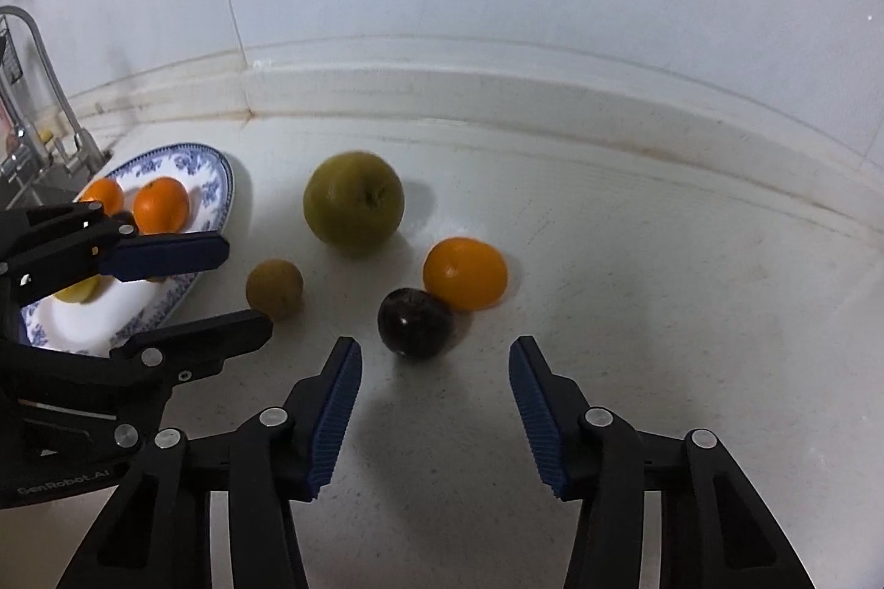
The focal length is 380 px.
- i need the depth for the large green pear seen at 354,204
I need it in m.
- 0.161 m
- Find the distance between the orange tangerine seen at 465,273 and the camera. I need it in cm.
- 15.0 cm
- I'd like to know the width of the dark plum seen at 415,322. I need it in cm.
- 3.0 cm
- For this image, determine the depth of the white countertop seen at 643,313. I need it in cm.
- 15.8 cm
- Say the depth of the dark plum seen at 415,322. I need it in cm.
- 13.8 cm
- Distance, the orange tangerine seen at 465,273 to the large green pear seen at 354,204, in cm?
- 5.6 cm
